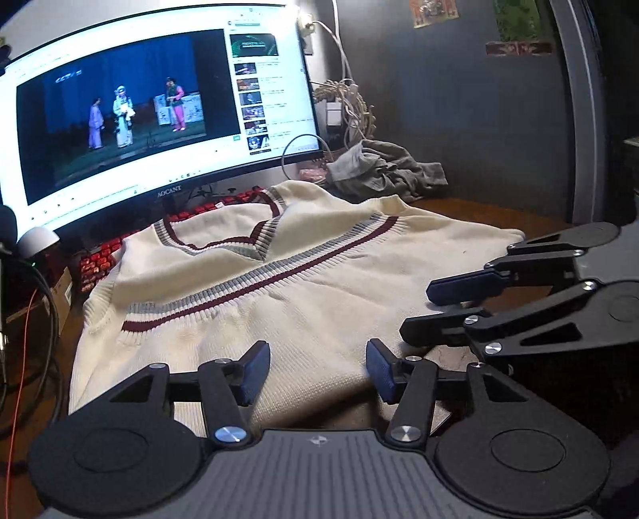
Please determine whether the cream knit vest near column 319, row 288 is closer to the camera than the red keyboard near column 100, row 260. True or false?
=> True.
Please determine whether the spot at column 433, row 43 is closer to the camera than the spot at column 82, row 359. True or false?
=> False.
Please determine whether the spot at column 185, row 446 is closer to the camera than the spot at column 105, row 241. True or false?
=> True.
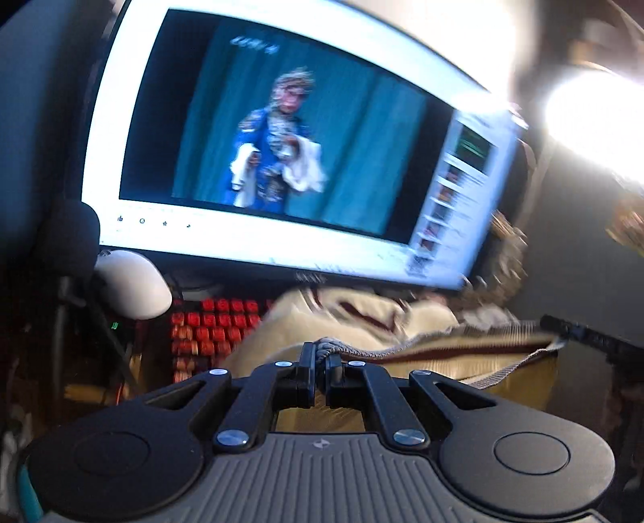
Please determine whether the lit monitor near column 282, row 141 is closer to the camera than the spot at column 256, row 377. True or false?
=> False.
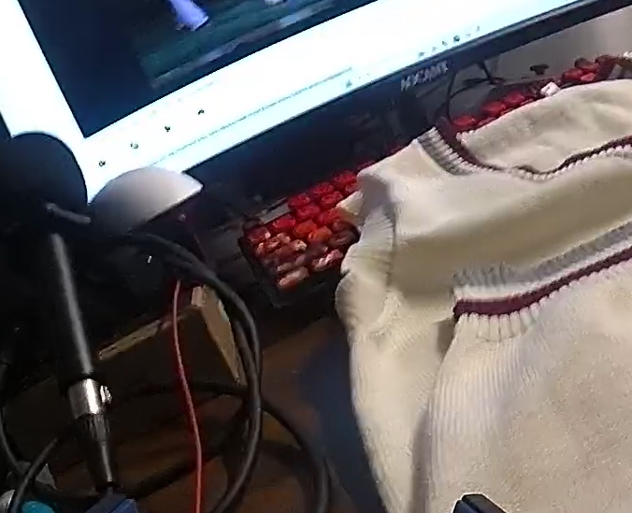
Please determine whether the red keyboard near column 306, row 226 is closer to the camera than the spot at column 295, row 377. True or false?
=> False.
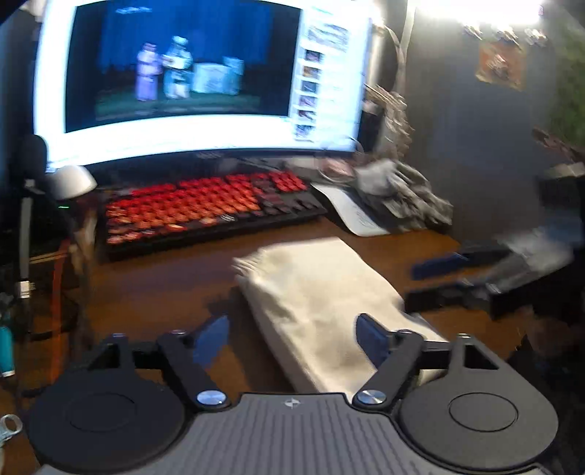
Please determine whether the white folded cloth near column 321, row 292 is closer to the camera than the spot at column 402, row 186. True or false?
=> True.
